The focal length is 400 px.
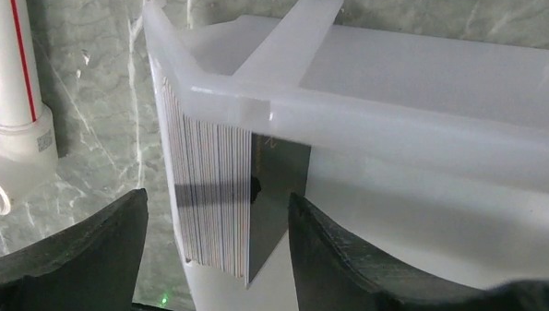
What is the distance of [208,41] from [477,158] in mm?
84

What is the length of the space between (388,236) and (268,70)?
0.445ft

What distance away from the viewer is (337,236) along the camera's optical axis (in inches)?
3.98

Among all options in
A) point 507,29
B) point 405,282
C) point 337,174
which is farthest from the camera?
point 337,174

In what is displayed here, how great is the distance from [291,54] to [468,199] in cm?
11.7

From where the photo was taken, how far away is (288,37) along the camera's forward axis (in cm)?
11.2

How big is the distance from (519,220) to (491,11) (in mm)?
91

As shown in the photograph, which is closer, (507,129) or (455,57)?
(507,129)

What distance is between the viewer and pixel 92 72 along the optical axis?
0.192 metres

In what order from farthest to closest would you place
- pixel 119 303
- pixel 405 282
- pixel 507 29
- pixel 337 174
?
1. pixel 337 174
2. pixel 507 29
3. pixel 119 303
4. pixel 405 282

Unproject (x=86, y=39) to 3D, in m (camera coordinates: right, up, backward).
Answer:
(-0.090, 0.056, -0.181)

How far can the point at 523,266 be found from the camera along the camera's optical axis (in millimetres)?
191

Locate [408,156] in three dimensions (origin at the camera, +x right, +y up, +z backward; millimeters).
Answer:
(26, 0, -82)

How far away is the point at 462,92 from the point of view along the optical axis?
10.2cm

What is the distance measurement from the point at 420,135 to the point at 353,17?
8.2 cm

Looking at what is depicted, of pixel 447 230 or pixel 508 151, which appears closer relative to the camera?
pixel 508 151

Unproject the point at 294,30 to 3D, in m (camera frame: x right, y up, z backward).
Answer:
(0.006, 0.036, -0.117)

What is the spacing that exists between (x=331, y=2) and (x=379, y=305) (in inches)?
4.32

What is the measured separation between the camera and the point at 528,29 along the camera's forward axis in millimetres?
135

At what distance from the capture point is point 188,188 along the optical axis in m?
0.137

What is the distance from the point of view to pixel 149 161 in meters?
0.218

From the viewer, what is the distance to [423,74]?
0.366 ft

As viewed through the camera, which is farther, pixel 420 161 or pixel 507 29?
pixel 507 29
